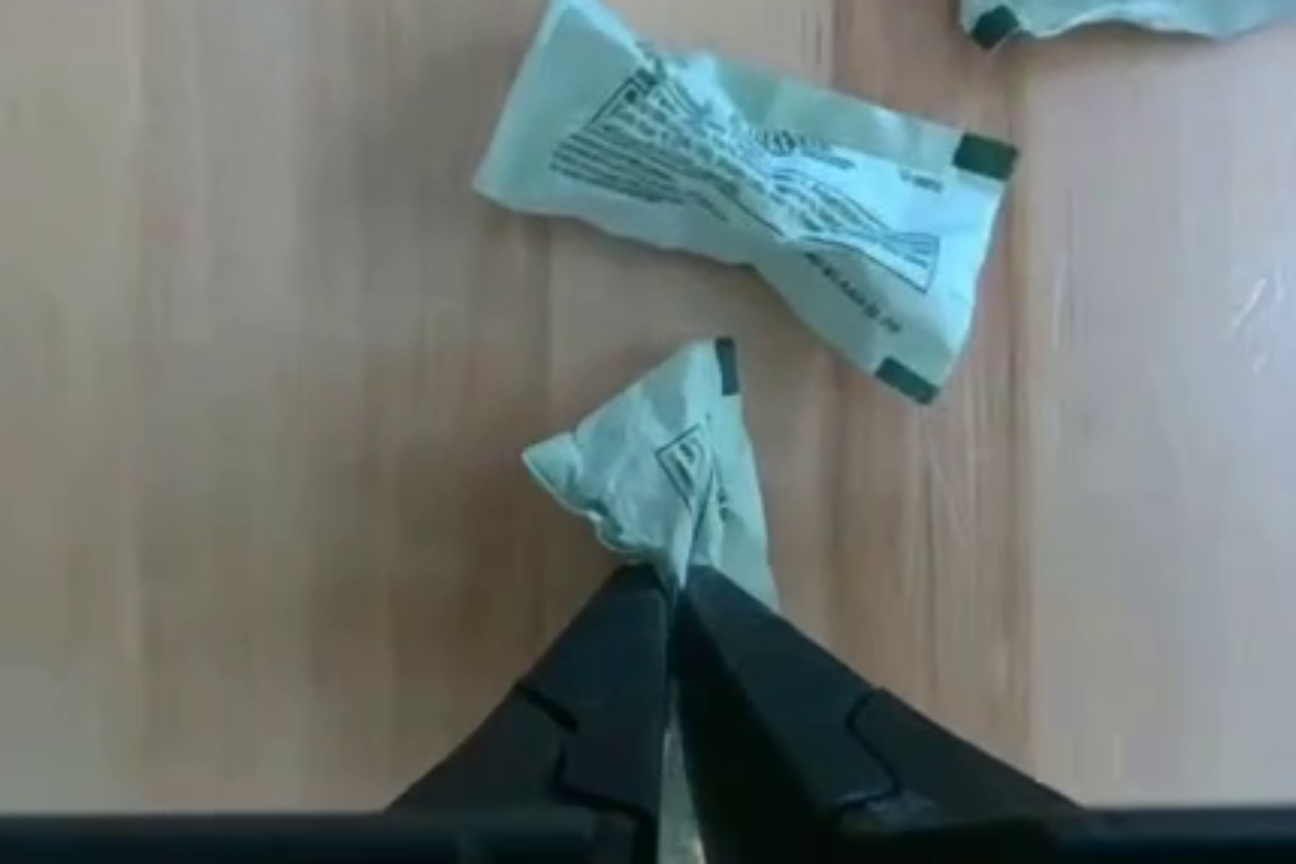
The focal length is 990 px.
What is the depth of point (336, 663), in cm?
10.8
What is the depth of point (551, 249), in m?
0.109
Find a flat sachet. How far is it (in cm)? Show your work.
Location: (753, 170)
Opposite edges: (513, 87), (976, 279)
Size in pixels = sqrt((976 - 513)^2 + (279 - 87)^2) = 501 px
True size ≈ 5.3 cm
Distance = focal length * true size / size in pixels = 990 * 5.3 / 501 = 10.5 cm
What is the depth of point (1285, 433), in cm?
12.1
